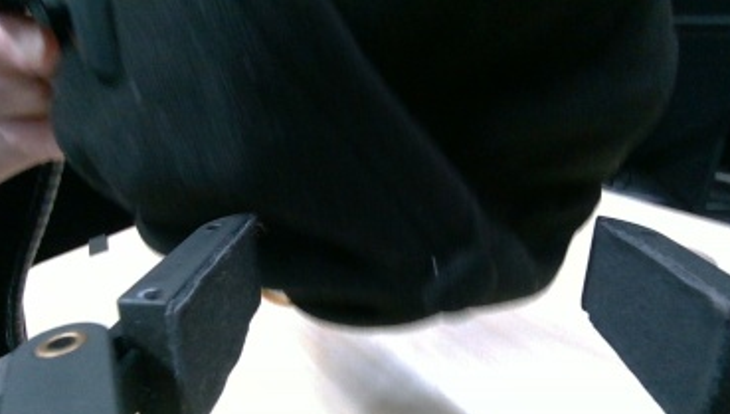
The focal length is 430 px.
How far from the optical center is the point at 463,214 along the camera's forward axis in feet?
0.406

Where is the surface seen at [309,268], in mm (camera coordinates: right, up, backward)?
(-17, -19, -135)

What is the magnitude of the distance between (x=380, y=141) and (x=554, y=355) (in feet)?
0.967

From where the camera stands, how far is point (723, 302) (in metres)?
0.062

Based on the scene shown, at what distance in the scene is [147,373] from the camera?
66mm

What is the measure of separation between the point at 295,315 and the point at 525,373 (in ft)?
0.680

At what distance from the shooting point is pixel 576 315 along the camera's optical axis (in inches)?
14.22

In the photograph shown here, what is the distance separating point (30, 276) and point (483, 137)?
2.030 feet

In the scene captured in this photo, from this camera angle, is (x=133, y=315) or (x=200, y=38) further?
(x=200, y=38)

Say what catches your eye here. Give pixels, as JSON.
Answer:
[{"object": "dark cloth", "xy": [376, 115]}]

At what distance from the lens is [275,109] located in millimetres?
102

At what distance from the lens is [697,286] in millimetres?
66

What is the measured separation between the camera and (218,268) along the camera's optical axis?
76 millimetres

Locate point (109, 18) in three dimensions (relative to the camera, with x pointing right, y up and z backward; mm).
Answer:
(-63, 46, -107)

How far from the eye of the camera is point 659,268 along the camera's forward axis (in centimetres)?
7.3

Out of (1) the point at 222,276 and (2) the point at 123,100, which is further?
(2) the point at 123,100

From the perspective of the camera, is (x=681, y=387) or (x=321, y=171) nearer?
(x=681, y=387)

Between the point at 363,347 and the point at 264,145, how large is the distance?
0.958 ft
